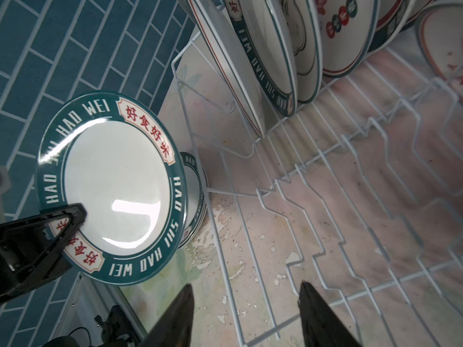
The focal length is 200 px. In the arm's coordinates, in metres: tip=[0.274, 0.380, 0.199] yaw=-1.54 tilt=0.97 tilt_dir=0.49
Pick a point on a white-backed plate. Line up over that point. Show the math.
White-backed plate: pixel (348, 19)
Spot straight below the gripper: (323, 273)
Error right in the image ≈ 0.081 m
Error up in the image ≈ 0.252 m
Image right, in the arm's axes = (cos(yaw), sin(yaw)) = (cos(-1.54), sin(-1.54)) = (0.031, -1.000)
Image up, in the arm's axes = (-sin(yaw), cos(yaw)) = (1.000, 0.031)
Move = error right × image right + error up × image up = 0.081 × (0.031, -1.000) + 0.252 × (1.000, 0.031) = (0.255, -0.073) m
Target = tip + move = (0.274, 0.380) + (0.255, -0.073) = (0.529, 0.307) m
Length of the move = √(0.255² + (-0.073)²) = 0.265 m
Lined up already (within 0.02 m)? 0.265 ≥ 0.02, so no
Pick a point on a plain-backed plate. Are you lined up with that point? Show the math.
Plain-backed plate: pixel (224, 46)
Spot straight below the gripper: (323, 273)
Error right in the image ≈ -0.021 m
Error up in the image ≈ 0.183 m
Image right, in the arm's axes = (cos(yaw), sin(yaw)) = (cos(-1.54), sin(-1.54)) = (0.031, -1.000)
Image up, in the arm's axes = (-sin(yaw), cos(yaw)) = (1.000, 0.031)
Move = error right × image right + error up × image up = -0.021 × (0.031, -1.000) + 0.183 × (1.000, 0.031) = (0.182, 0.027) m
Target = tip + move = (0.274, 0.380) + (0.182, 0.027) = (0.456, 0.407) m
Length of the move = √(0.182² + 0.027²) = 0.184 m
Lined up (within 0.02 m)? 0.184 ≥ 0.02, so no
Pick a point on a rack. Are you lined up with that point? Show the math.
Rack: pixel (425, 121)
Spot straight below the gripper: (323, 273)
Error right in the image ≈ 0.136 m
Error up in the image ≈ 0.154 m
Image right, in the arm's axes = (cos(yaw), sin(yaw)) = (cos(-1.54), sin(-1.54)) = (0.031, -1.000)
Image up, in the arm's axes = (-sin(yaw), cos(yaw)) = (1.000, 0.031)
Move = error right × image right + error up × image up = 0.136 × (0.031, -1.000) + 0.154 × (1.000, 0.031) = (0.158, -0.131) m
Target = tip + move = (0.274, 0.380) + (0.158, -0.131) = (0.432, 0.249) m
Length of the move = √(0.158² + (-0.131)²) = 0.205 m
Lined up (within 0.02 m)? 0.205 ≥ 0.02, so no
